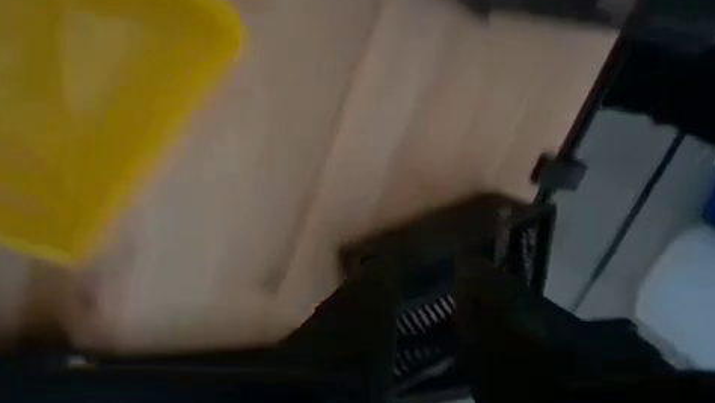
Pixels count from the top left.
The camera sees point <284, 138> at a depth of 28.3 cm.
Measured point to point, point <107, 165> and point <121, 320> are 10.6 cm apart.
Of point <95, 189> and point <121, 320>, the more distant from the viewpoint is point <121, 320>.
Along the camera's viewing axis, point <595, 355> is 6.1 cm out.
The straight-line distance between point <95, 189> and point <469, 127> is 23.5 cm.
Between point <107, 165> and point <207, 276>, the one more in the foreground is point <107, 165>.
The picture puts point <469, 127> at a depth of 34.4 cm.
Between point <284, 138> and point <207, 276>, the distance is 10.1 cm.
